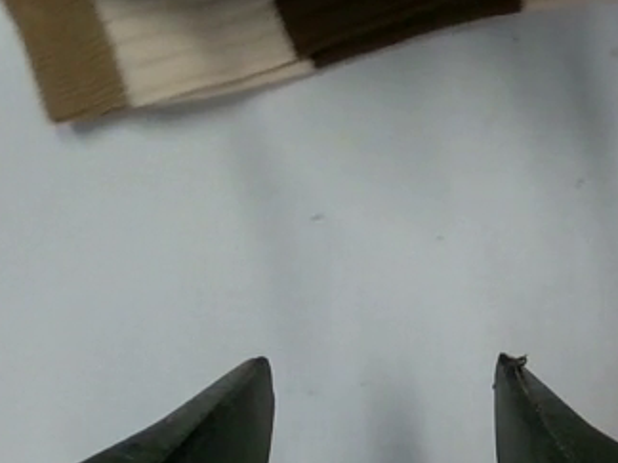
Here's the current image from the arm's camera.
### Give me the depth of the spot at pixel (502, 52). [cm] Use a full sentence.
The spot at pixel (502, 52) has a depth from the camera of 21.8 centimeters.

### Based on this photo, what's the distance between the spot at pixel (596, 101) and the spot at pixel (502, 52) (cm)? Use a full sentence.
The distance separating the spot at pixel (596, 101) and the spot at pixel (502, 52) is roughly 3.2 centimeters.

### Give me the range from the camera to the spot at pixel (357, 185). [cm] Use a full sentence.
In camera coordinates, the spot at pixel (357, 185) has a depth of 22.4 centimeters.

